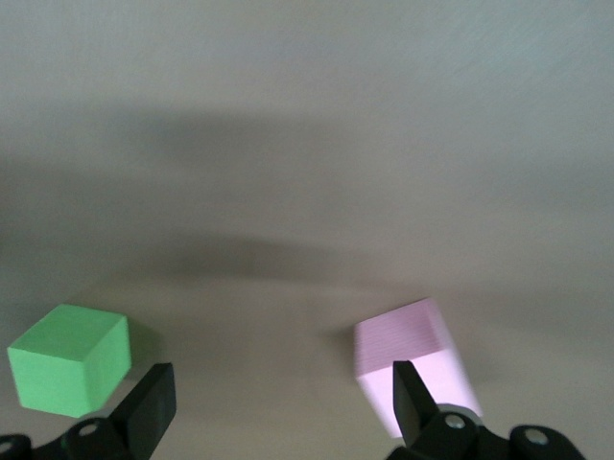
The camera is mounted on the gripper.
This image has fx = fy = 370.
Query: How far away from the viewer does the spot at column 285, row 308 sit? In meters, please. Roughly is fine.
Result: Estimated at 0.30 m.
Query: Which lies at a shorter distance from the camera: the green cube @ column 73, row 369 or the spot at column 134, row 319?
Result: The green cube @ column 73, row 369, I think.
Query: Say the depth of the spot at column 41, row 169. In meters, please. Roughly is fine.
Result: The spot at column 41, row 169 sits about 0.28 m away.
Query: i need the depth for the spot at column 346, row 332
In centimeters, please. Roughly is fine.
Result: Somewhere near 30 cm.
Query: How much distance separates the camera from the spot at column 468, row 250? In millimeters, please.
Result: I'd estimate 266 mm.
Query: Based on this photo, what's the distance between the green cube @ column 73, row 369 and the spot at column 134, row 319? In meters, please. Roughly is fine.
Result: Estimated: 0.06 m.
